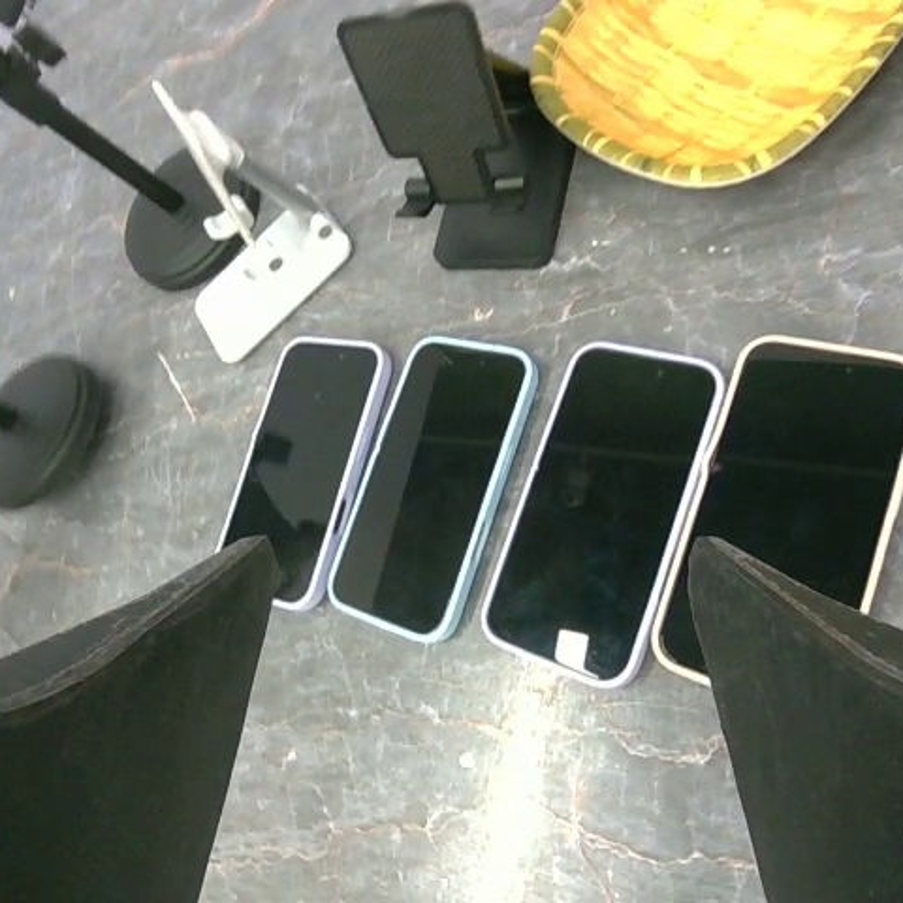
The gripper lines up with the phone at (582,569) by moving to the right.
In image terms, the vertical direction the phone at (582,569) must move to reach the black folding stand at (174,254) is up.
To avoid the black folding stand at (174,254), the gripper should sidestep right.
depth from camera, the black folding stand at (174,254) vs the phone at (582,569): farther
